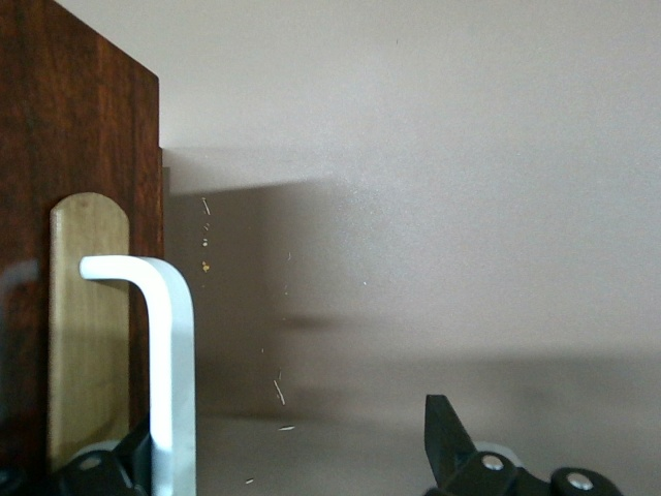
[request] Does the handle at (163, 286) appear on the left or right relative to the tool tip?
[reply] left
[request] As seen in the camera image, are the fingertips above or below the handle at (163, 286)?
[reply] below
